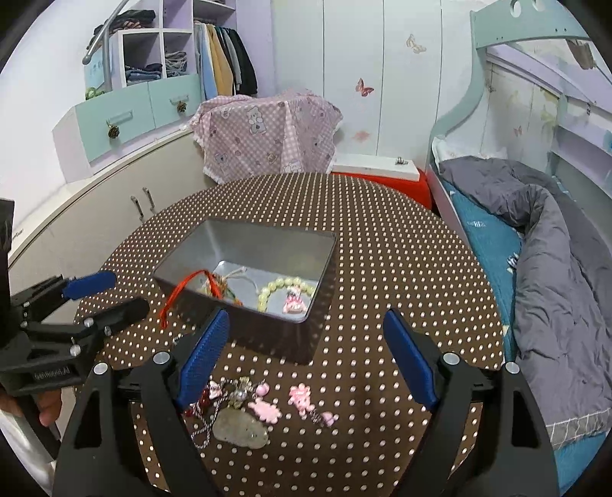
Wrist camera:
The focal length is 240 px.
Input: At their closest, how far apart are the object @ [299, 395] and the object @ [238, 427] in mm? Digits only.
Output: 26
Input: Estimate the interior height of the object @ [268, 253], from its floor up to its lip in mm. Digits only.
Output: 64
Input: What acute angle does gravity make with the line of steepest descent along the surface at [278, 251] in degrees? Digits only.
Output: 1
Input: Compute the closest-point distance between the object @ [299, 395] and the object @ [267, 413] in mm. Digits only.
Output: 11
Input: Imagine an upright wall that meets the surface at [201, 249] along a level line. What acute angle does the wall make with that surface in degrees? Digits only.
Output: 0
